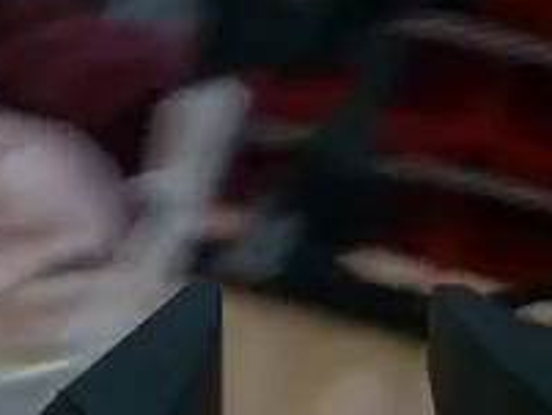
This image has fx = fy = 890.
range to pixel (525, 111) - 2.22 m
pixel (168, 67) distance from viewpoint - 0.37 m
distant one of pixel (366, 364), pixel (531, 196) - pixel (531, 196)
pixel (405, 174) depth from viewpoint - 2.20 m
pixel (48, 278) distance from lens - 0.29 m
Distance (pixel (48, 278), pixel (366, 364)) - 0.46 m
